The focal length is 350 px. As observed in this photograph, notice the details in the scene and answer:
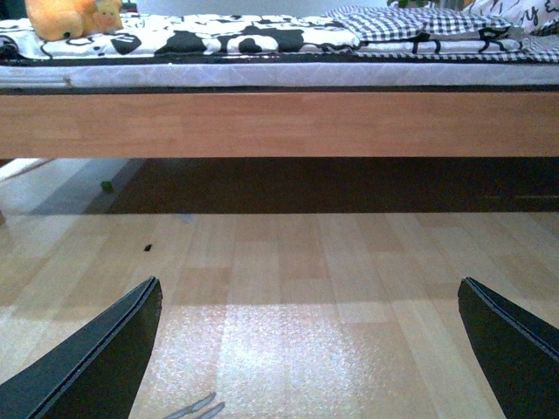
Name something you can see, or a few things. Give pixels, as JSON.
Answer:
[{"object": "toy", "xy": [72, 17]}]

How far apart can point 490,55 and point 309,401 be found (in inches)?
36.10

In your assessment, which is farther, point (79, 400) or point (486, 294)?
point (486, 294)

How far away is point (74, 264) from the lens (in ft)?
3.143

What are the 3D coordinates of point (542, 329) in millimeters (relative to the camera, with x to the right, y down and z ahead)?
(59, 26, 76)

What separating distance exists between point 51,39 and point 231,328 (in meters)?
0.882

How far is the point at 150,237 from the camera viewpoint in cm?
106.8

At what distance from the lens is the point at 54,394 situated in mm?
61

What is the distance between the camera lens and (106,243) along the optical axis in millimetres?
1041

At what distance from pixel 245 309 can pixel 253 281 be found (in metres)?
0.097

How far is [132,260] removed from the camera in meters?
0.978

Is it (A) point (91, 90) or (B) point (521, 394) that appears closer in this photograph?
(B) point (521, 394)

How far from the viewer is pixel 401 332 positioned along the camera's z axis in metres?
0.764

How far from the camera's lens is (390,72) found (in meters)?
0.839

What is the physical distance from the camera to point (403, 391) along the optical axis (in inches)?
24.93

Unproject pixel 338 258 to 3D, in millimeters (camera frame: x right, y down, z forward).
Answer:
(168, 131, 989)

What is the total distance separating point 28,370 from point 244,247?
0.971 m

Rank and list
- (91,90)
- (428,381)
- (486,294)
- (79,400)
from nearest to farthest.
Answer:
(79,400)
(486,294)
(428,381)
(91,90)
